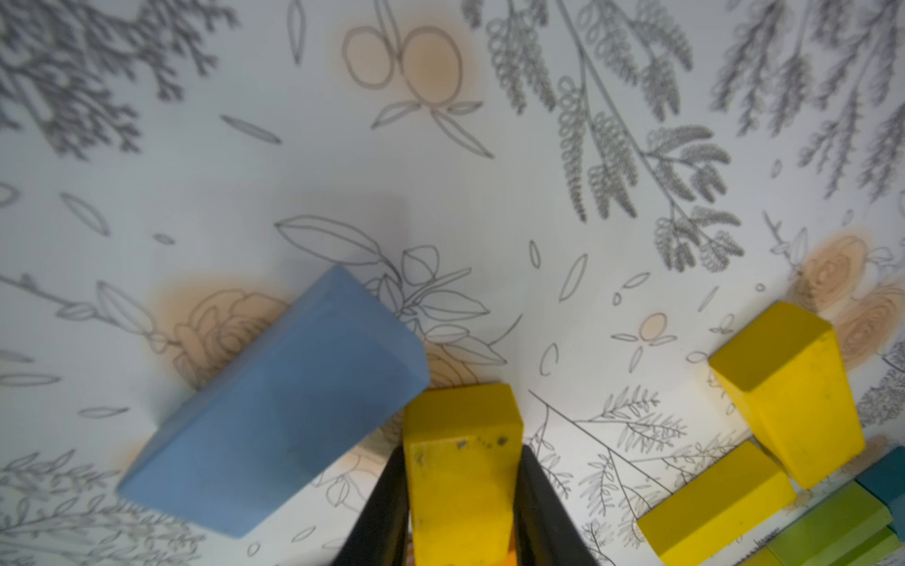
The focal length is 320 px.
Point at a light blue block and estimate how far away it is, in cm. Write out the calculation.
Location: (331, 370)
Opposite edges: (175, 515), (393, 315)
Size in the image = √((393 − 175)² + (515 − 315)²) = 296 px
Real size ≈ 6.1 cm
Depth = focal length × real size ÷ size in the image = 320 × 6.1 ÷ 296 = 6.6 cm
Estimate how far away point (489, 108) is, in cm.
6.2
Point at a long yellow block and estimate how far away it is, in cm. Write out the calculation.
Location: (743, 488)
Opposite edges: (695, 478), (737, 536)
Size in the image = √((737 − 695)² + (536 − 478)²) = 72 px
Real size ≈ 3.0 cm
Depth = focal length × real size ÷ size in the image = 320 × 3.0 ÷ 72 = 13.3 cm
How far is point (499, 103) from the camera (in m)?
0.062
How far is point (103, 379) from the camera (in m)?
0.068
